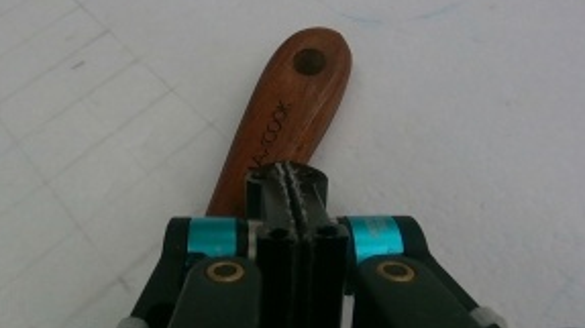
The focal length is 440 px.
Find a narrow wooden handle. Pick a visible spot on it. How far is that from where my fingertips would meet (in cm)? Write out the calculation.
Where the fingertips would meet: pixel (271, 210), depth ≈ 11.2 cm
Narrow wooden handle: pixel (298, 94), depth ≈ 10.1 cm
Forward = object depth - fingertip depth = 10.1 - 11.2 = -1.1 cm
Right of the fingertips ≈ 0.5 cm
Down from the fingertips ≈ -2.7 cm
Distance = √(forward² + right² + down²) = √((-1.1)² + 0.5² + (-2.7)²) = 3.0 cm
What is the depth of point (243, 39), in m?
0.148
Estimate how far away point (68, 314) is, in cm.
11.1
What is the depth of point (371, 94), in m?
0.132
